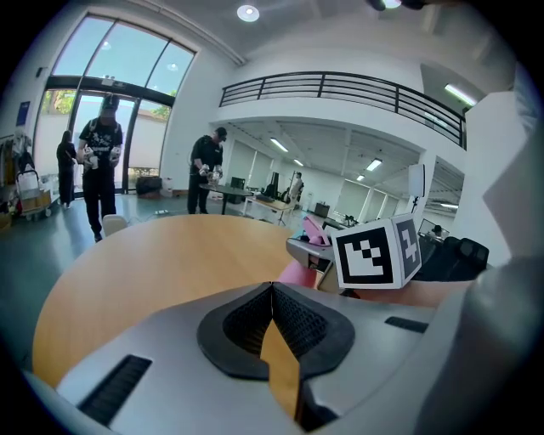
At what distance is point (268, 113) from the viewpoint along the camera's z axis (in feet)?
6.64

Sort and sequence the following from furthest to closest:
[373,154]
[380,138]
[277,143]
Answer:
[277,143] → [373,154] → [380,138]

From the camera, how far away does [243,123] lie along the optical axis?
3060mm

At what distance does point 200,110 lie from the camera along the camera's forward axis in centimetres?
241.4

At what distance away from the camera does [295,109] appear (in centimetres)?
178.7

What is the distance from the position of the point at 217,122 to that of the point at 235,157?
4.634ft

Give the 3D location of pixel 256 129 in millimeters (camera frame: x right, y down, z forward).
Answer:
(-467, -2668, 3312)

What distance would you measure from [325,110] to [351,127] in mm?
504

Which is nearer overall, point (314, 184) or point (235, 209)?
point (235, 209)

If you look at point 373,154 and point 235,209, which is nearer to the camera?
point 373,154

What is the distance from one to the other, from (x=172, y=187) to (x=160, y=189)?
0.30m

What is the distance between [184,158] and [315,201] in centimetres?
465.5

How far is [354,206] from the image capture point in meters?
4.46

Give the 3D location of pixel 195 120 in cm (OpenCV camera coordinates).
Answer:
(-194.0, -251.6, 246.0)

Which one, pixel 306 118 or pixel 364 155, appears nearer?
pixel 306 118

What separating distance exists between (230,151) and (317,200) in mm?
3662

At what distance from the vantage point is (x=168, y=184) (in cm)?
245.7

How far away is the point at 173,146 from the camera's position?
237.1cm

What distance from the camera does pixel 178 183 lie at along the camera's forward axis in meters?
2.82

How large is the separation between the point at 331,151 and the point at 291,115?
6.471 feet

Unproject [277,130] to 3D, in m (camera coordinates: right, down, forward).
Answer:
(0.142, -2.350, 2.963)

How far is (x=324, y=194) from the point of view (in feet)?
15.71

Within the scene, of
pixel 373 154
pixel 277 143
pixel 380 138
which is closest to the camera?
pixel 380 138
